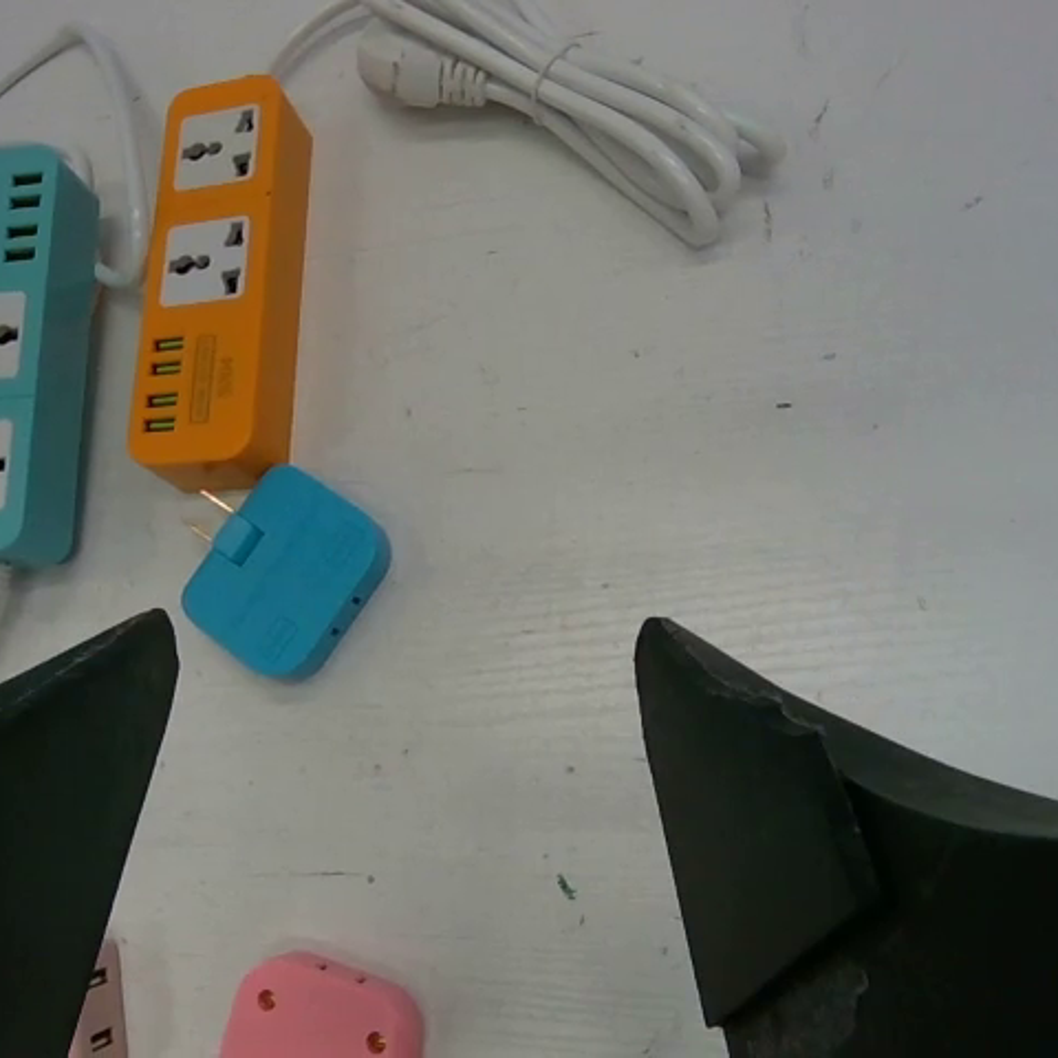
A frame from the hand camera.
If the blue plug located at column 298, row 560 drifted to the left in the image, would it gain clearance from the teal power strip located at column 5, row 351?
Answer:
No.
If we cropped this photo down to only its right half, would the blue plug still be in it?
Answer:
No.
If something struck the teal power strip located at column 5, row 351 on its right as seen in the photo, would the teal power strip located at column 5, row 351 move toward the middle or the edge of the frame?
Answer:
The edge.
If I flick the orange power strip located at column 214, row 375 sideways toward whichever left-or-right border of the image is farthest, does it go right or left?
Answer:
Right.
